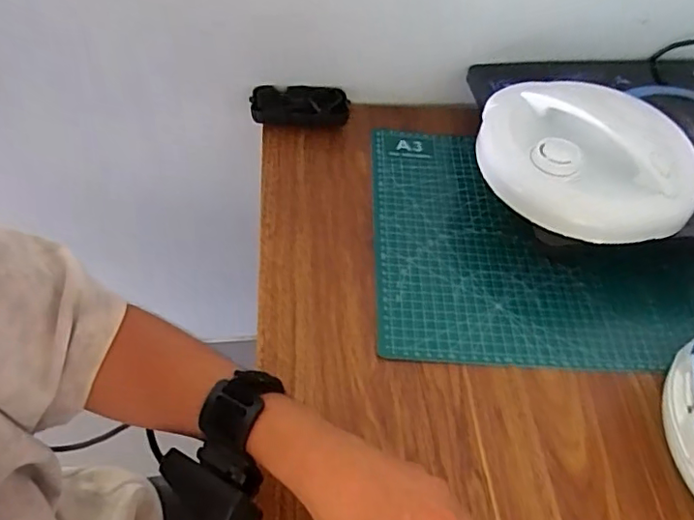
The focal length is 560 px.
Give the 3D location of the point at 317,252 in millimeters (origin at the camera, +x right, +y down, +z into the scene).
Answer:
(-29, -7, 549)

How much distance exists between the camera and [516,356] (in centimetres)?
49.1

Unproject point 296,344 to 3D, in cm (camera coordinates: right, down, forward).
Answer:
(-4.3, 7.3, 48.0)

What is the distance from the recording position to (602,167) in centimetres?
49.7

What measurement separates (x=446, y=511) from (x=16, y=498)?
283 millimetres

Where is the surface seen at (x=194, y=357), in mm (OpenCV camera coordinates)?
(-101, 64, 368)

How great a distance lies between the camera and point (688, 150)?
52.9 cm

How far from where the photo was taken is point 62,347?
0.354 m

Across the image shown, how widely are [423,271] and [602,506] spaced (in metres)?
0.244

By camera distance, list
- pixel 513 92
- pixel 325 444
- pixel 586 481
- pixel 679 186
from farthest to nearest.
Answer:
pixel 513 92 → pixel 679 186 → pixel 586 481 → pixel 325 444

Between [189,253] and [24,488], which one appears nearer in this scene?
[24,488]

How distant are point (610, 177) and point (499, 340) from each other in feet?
0.573

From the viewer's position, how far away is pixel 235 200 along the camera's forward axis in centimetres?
77.6

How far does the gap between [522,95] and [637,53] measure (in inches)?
9.19

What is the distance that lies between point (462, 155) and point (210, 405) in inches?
17.30

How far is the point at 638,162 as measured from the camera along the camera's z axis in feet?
1.641

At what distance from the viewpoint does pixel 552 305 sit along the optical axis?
532 millimetres

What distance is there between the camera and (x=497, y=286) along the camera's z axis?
537 mm

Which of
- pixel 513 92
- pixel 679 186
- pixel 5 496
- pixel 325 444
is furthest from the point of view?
pixel 513 92

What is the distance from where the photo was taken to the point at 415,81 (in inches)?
28.40

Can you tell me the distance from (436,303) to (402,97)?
1.144ft

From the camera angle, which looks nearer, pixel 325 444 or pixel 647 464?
pixel 325 444

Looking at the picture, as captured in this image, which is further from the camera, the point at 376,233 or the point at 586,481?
the point at 376,233
